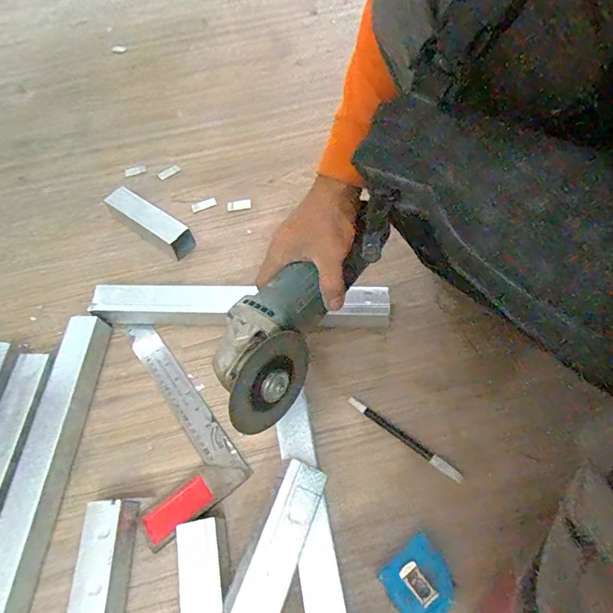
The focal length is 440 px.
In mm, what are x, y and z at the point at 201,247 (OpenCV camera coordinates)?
(-154, -86, 641)

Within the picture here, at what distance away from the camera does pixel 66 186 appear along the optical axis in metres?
0.709

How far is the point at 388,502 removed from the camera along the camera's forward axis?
1.500 feet

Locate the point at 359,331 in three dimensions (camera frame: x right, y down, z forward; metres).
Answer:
(0.066, 0.031, 0.556)

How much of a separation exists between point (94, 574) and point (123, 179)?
54.8 cm

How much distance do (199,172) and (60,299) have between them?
0.285 meters

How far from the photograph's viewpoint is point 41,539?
1.501 ft

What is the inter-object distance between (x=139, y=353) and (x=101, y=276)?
14.8 cm

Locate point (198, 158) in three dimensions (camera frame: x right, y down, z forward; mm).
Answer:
(-178, -244, 726)

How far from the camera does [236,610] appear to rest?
1.167ft

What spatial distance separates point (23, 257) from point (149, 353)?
27.5 cm

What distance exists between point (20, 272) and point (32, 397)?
0.230 m

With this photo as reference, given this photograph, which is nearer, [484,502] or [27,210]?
[484,502]

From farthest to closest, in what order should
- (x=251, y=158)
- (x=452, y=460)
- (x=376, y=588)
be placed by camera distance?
(x=251, y=158) → (x=452, y=460) → (x=376, y=588)

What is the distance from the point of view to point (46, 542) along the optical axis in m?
0.458

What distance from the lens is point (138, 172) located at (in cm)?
70.9

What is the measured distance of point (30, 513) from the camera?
0.459 metres

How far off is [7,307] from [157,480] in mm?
336

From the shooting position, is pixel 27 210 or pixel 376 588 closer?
pixel 376 588

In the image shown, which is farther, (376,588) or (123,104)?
(123,104)

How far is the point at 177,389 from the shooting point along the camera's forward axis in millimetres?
536

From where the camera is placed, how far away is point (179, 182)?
2.296ft

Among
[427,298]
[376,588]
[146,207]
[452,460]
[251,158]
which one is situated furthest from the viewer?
[251,158]
